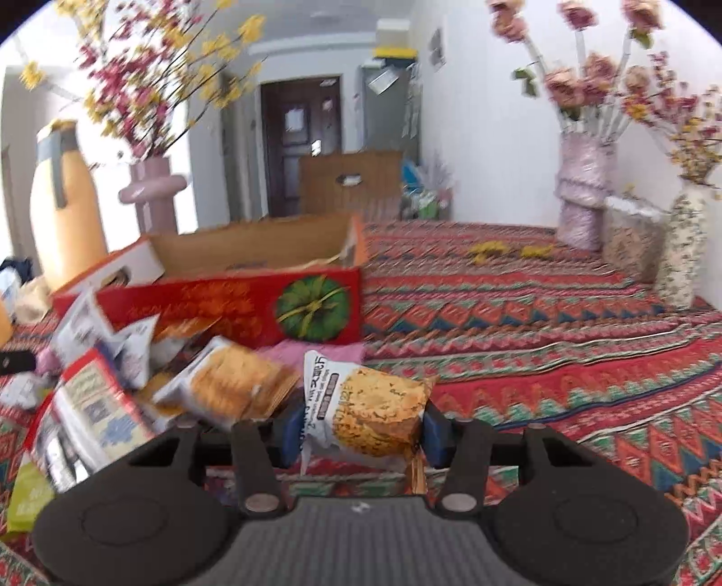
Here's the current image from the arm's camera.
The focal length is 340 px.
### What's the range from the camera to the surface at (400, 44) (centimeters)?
269.7 cm

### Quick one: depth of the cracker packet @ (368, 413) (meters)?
0.118 m

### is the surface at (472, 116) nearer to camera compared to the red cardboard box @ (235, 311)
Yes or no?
No

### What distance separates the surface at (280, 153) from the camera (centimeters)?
417.6 cm

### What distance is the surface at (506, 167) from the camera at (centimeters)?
116.3 cm

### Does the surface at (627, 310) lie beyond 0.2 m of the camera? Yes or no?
Yes

